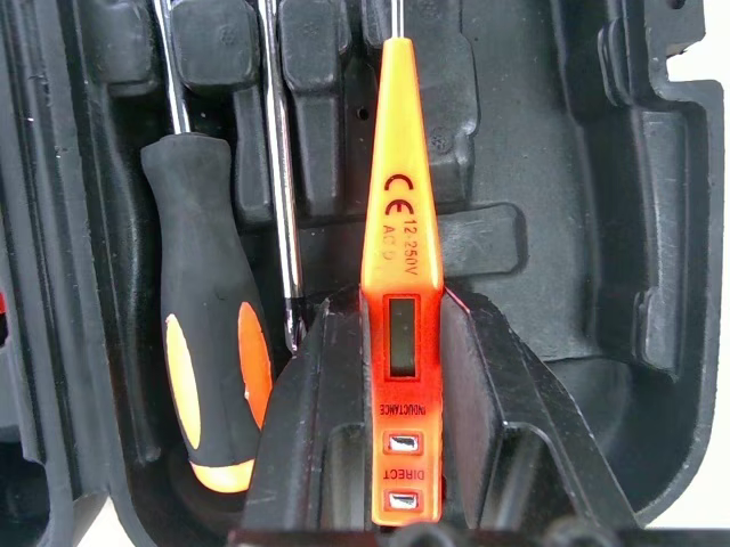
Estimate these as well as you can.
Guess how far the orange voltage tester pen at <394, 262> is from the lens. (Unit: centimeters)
The camera is 8.8 cm from the orange voltage tester pen at <394, 262>.
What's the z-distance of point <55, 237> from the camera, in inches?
Roughly 3.5 in from the viewpoint.
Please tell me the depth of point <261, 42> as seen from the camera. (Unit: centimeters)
Point <261, 42> sits about 9.6 cm away.
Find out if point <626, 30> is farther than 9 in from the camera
nope
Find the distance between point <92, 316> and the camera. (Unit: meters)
Depth: 0.091 m.
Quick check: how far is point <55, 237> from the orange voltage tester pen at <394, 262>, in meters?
I'd say 0.068 m.
